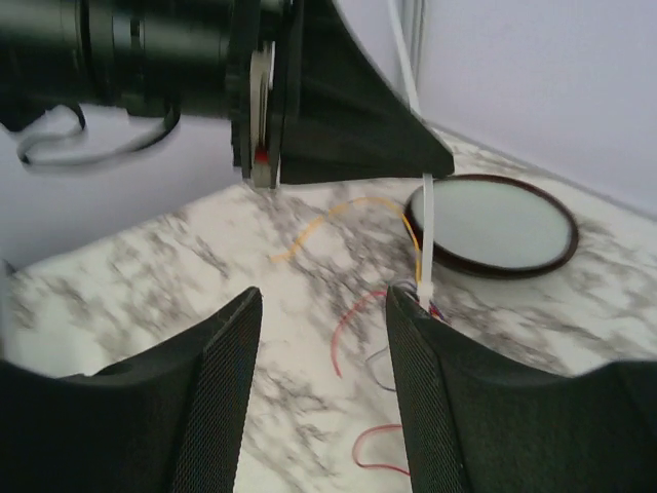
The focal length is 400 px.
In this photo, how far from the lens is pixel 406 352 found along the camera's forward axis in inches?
4.22

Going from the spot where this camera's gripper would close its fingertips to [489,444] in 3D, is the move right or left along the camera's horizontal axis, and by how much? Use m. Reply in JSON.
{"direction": "right", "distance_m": 0.028}

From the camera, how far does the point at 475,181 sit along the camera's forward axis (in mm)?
547

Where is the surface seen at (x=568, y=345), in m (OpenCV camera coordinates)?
(0.229, 0.093, 0.385)

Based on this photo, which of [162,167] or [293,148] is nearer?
[293,148]

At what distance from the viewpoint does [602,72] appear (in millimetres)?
526

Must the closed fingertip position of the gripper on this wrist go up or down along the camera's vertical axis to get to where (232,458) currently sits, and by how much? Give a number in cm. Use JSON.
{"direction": "down", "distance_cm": 3.6}

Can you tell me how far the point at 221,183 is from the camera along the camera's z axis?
2.201 ft

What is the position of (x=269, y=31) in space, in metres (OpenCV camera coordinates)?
(-0.025, -0.088, 0.162)

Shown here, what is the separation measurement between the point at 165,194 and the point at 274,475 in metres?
0.457

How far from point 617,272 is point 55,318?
64.0 centimetres

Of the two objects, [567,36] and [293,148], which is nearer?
[293,148]

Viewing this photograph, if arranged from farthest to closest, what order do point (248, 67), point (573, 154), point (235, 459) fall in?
point (573, 154)
point (248, 67)
point (235, 459)

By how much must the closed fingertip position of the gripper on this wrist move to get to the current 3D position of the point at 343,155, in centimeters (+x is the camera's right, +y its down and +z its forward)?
(1.1, -5.7, 2.1)

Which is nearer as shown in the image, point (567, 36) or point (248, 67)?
point (248, 67)

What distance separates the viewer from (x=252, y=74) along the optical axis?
14.0 cm

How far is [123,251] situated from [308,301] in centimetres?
27.5

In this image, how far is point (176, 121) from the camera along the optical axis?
174 millimetres

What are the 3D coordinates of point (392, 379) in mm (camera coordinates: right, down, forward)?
(57, 121, 371)

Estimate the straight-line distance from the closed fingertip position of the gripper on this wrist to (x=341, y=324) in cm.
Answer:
28.2

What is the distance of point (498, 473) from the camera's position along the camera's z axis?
5.8 cm

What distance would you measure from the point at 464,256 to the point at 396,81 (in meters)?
0.475

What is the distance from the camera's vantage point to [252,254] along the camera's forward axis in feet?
1.694

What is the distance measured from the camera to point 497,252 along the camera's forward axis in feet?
1.498

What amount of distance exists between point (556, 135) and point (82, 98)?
2.100ft

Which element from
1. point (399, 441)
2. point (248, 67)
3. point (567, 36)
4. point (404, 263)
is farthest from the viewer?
point (567, 36)

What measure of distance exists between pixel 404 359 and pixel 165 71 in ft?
0.460
